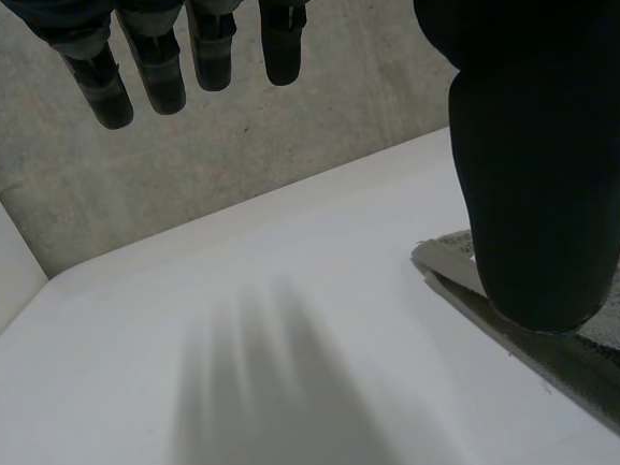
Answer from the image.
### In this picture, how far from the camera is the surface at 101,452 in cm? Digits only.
22.3

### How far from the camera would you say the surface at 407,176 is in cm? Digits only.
51.1

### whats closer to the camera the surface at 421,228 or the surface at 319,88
surface at 421,228

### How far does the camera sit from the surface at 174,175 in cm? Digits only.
62.2

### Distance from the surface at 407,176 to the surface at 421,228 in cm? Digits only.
16.9

